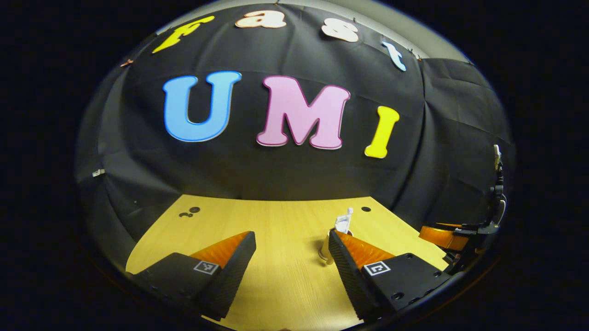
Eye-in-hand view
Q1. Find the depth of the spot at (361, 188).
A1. 734 mm

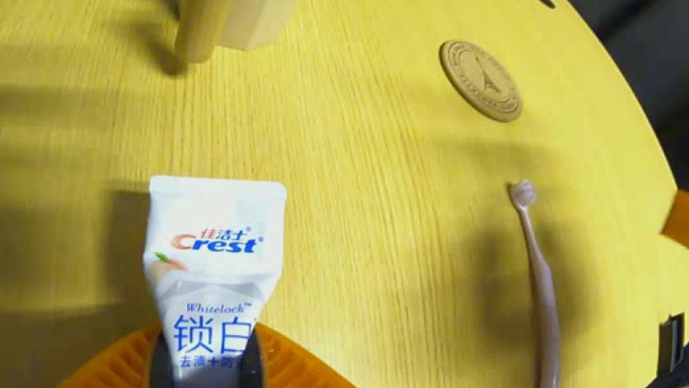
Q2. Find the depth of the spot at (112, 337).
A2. 146 mm

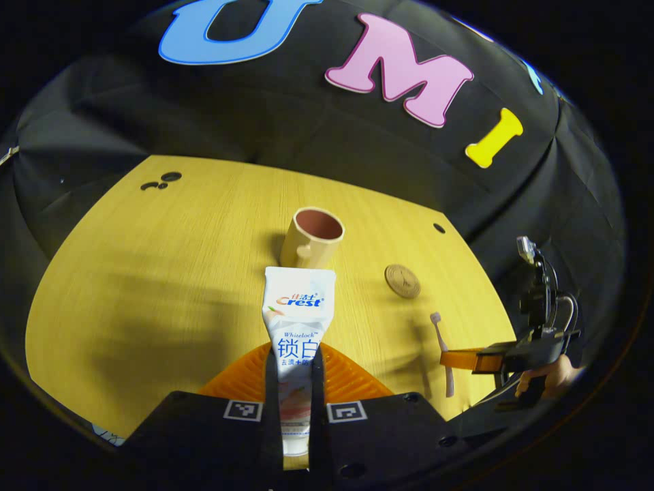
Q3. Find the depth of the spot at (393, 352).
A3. 305 mm

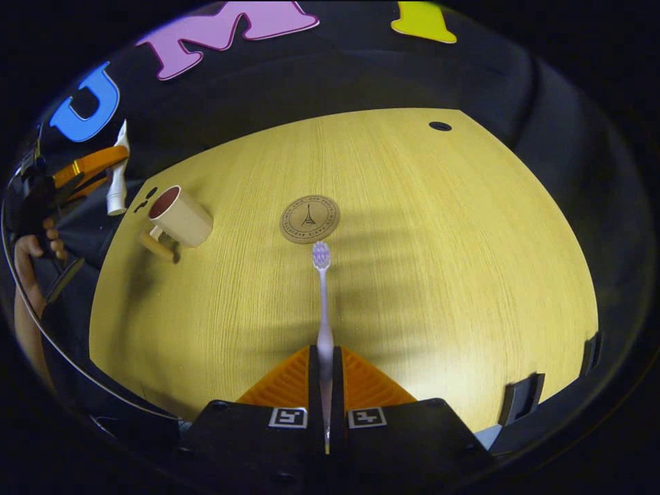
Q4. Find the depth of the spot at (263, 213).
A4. 343 mm

